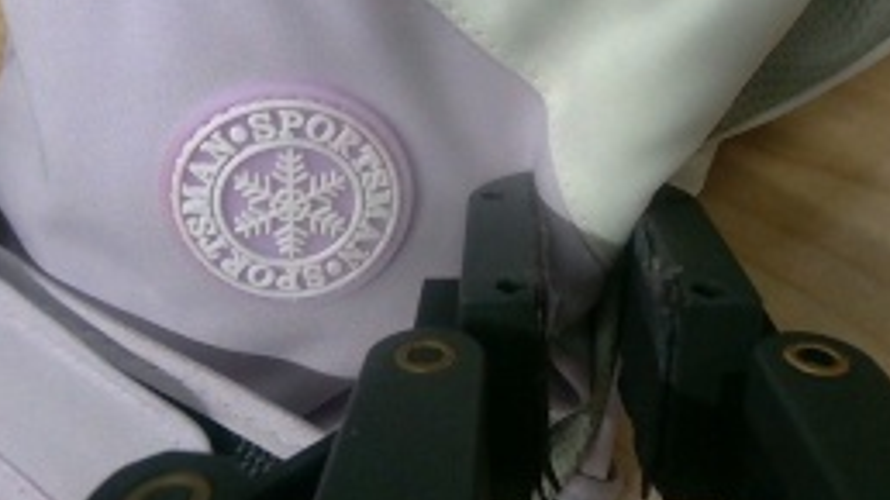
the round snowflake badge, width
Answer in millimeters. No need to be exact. 27
